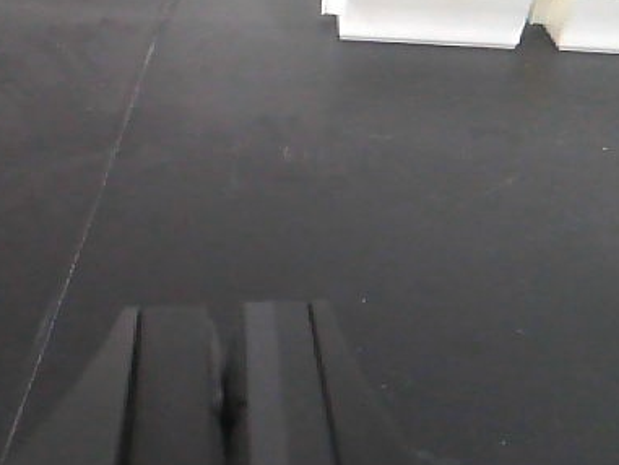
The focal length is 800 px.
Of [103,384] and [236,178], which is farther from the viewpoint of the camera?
[236,178]

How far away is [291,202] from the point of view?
41.9cm

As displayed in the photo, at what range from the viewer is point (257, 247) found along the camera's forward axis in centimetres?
38.6

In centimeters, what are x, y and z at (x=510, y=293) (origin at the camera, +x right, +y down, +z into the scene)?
(9.0, 2.7, 38.0)

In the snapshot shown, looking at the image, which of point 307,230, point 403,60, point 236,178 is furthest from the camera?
point 403,60

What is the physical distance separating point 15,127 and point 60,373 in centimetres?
19.5

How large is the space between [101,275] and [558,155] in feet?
0.901

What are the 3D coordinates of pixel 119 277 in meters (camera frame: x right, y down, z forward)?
(-0.086, 0.020, 0.359)

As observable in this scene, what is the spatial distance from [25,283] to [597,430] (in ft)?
0.783

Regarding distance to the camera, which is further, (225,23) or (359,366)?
(225,23)

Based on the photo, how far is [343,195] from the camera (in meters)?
0.427

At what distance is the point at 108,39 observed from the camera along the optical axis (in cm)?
55.8

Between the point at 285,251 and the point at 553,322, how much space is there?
121 millimetres

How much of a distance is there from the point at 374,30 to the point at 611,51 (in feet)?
0.561

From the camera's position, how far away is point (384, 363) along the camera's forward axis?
337mm

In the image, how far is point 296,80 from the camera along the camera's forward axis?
53.0cm

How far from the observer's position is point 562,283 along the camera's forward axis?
391 millimetres

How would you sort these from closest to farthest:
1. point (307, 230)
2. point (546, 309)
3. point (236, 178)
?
point (546, 309) < point (307, 230) < point (236, 178)

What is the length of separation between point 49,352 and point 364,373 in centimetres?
12.7

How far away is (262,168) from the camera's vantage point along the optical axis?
0.442 metres

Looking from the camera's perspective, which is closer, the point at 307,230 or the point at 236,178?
the point at 307,230

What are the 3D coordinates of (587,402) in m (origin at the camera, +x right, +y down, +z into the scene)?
(0.106, 0.065, 0.334)

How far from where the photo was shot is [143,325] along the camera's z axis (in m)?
0.108
